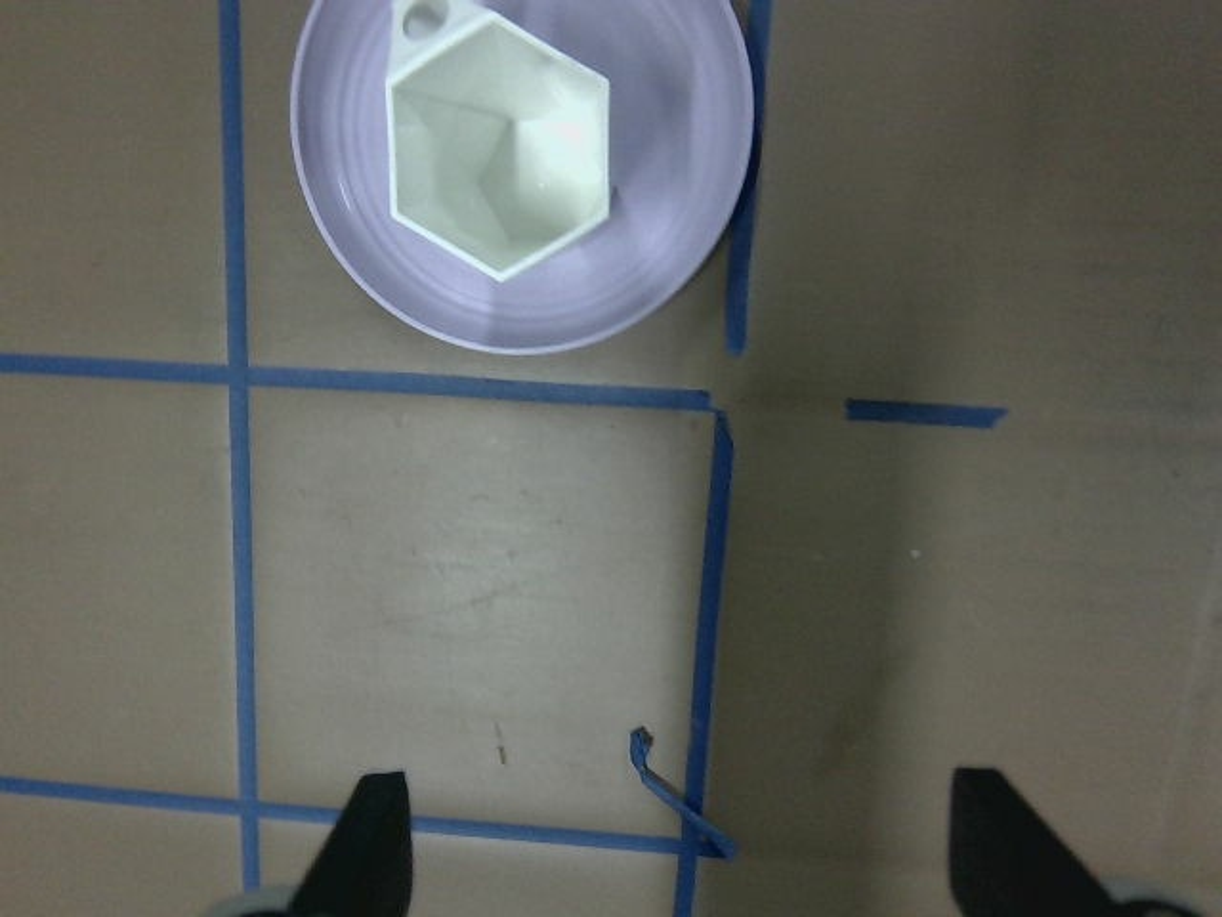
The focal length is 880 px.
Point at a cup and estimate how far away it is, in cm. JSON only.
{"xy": [503, 163], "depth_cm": 40.1}
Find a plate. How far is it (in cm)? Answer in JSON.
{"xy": [669, 239], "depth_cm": 39.8}
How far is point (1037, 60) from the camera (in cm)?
38.3
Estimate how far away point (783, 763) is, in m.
0.46
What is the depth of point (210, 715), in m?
0.48
